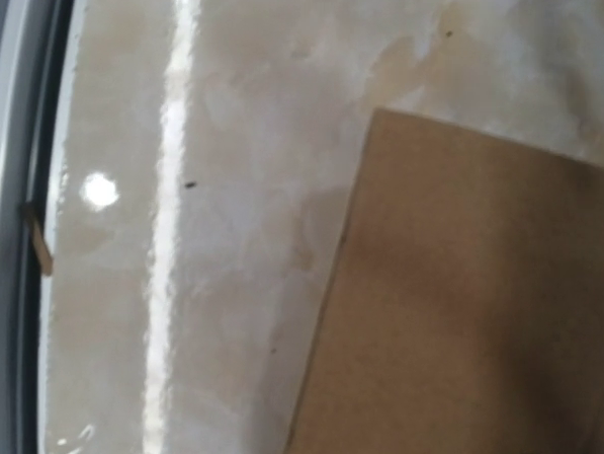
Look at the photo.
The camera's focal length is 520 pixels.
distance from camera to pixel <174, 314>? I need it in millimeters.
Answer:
162
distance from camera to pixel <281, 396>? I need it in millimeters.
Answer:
159
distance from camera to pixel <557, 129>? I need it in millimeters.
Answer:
158
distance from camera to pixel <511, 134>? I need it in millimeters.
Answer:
159
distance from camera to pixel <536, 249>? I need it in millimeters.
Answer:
92
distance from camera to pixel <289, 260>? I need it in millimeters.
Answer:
161
